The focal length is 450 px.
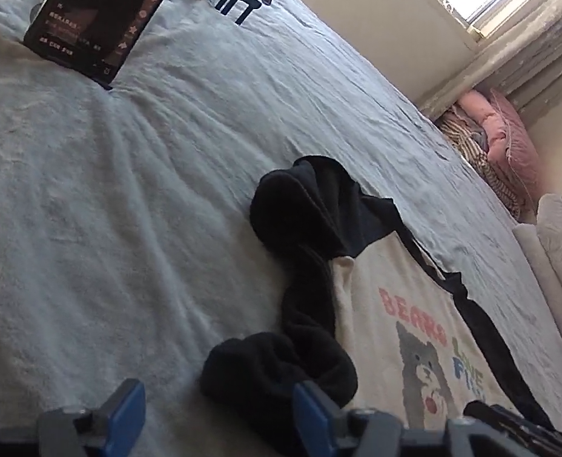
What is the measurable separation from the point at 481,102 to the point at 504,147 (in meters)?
0.382

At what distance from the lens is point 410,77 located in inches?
100.49

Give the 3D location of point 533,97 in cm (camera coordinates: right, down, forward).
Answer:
(164.2, -87.4, 252.1)

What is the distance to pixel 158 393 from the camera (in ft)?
0.538

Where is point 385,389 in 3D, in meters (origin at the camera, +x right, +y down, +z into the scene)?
(0.075, 0.110, 0.297)

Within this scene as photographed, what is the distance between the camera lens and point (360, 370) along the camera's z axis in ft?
0.943

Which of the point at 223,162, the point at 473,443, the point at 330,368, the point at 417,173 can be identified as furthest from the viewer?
the point at 417,173

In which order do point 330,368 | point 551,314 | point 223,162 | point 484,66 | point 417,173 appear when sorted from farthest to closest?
point 484,66, point 551,314, point 417,173, point 223,162, point 330,368

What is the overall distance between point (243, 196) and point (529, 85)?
2.845 meters

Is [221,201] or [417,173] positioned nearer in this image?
[221,201]

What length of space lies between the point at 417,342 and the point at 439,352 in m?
0.043

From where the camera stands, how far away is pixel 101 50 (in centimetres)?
28.6

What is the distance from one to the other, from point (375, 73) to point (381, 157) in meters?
0.888

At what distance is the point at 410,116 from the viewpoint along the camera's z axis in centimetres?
135.4

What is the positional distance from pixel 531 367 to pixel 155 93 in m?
0.730

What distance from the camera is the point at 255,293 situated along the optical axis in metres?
0.257

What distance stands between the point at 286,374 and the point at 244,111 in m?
0.279

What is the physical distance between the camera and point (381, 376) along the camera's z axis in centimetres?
30.4

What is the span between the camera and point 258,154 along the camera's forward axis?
377 millimetres

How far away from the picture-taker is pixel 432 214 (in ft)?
2.356

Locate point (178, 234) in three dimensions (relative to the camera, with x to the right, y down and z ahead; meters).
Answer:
(-0.054, 0.003, 0.237)

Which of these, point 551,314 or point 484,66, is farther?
point 484,66
